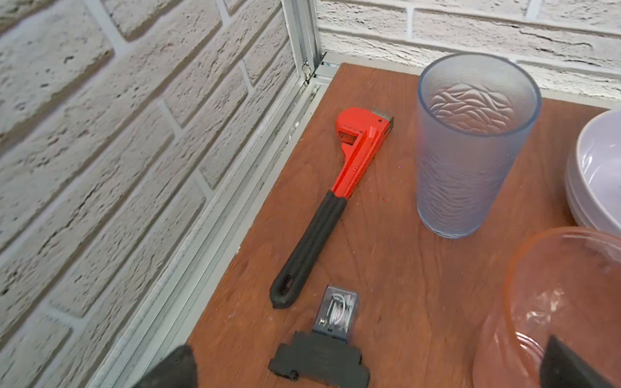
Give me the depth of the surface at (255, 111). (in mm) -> About 479 mm.
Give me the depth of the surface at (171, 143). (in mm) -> About 360 mm.
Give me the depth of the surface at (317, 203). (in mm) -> About 366 mm.
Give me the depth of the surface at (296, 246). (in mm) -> About 327 mm.
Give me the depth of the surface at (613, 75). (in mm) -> About 367 mm.
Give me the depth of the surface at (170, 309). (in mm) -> About 363 mm.
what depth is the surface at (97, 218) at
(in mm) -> About 312 mm.
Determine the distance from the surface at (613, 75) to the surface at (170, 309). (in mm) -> About 553 mm.
